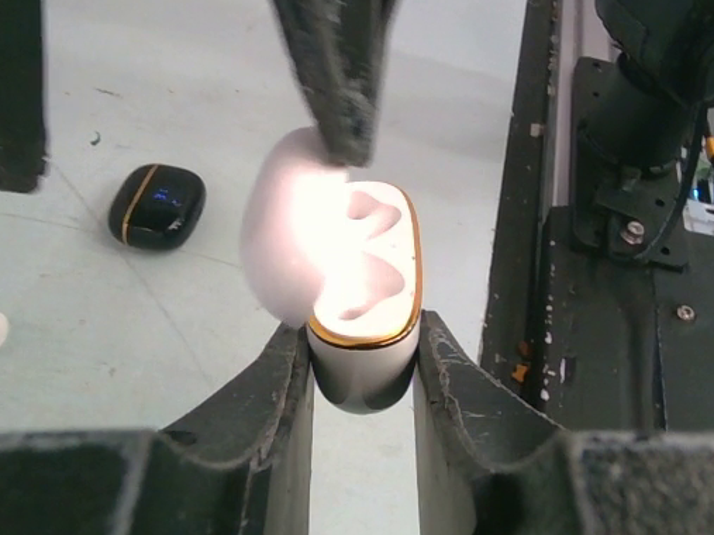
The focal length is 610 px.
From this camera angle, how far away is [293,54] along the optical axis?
0.10 meters

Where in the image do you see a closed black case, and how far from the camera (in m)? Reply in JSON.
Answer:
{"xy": [158, 204], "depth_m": 0.321}

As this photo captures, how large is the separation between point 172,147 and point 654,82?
290 mm

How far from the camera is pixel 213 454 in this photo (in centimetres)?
6.7

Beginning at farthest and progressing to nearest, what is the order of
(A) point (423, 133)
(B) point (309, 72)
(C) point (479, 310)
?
(A) point (423, 133), (C) point (479, 310), (B) point (309, 72)

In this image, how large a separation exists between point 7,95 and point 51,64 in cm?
30.9

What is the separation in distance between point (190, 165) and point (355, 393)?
287 millimetres

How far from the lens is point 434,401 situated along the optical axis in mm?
92

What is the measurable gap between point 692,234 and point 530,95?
0.16 meters

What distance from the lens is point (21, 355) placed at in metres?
0.29

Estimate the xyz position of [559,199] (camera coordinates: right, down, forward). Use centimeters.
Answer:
(12.9, -4.4, 37.9)

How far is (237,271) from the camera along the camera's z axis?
327mm

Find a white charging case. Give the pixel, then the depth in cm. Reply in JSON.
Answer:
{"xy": [361, 279], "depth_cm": 11.4}

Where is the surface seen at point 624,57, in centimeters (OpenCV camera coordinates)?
(16.0, -12.6, 35.0)

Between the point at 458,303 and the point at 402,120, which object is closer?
the point at 458,303

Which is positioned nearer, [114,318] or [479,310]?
[114,318]

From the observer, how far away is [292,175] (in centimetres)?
11.5

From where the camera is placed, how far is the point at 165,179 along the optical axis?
0.33 m

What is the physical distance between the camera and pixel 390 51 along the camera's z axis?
46.5cm
